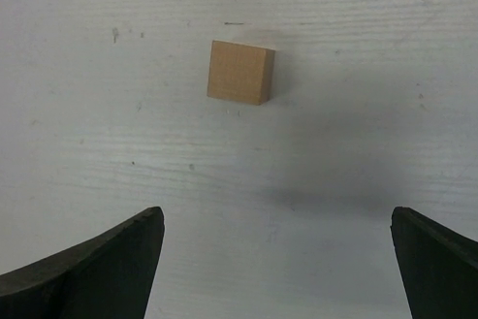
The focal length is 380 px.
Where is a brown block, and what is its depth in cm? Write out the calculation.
Pixel: (241, 69)
Opposite edges: (235, 101), (244, 46)
Span in the image = √((244 − 235)² + (101 − 46)²) = 56 px
Actual span ≈ 2.4 cm
Depth = focal length × actual span ÷ span in the image = 380 × 2.4 ÷ 56 = 16.3 cm
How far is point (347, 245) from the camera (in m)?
0.202
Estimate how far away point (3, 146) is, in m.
0.221
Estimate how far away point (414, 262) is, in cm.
12.5
